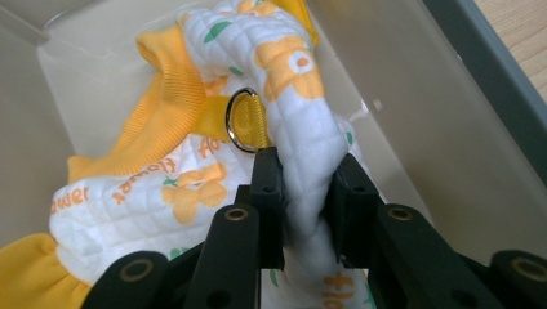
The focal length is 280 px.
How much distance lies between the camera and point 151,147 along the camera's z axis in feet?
0.42

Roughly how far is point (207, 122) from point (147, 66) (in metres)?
0.09

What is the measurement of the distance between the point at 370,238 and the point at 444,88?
6.9 centimetres

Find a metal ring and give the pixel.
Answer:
[239,120]

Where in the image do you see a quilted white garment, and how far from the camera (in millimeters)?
(194, 198), 102 millimeters

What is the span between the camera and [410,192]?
16.4 centimetres

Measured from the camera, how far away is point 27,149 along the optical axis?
0.469 ft

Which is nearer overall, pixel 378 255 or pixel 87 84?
pixel 378 255

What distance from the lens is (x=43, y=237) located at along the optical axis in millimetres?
117

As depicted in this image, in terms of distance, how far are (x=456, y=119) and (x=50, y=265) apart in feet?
0.56

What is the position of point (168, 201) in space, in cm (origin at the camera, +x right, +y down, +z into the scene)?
(-3.8, 1.7, 10.1)

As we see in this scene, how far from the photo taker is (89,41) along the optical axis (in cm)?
18.4

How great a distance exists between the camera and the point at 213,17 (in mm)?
110

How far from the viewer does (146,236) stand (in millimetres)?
104

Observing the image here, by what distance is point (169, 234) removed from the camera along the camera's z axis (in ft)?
0.34

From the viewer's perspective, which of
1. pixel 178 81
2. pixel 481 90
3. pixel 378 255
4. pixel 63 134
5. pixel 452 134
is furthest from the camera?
pixel 63 134

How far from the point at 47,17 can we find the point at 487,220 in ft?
0.88

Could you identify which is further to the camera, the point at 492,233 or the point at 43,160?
the point at 43,160

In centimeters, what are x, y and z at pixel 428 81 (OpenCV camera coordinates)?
(6.3, -3.0, 11.3)
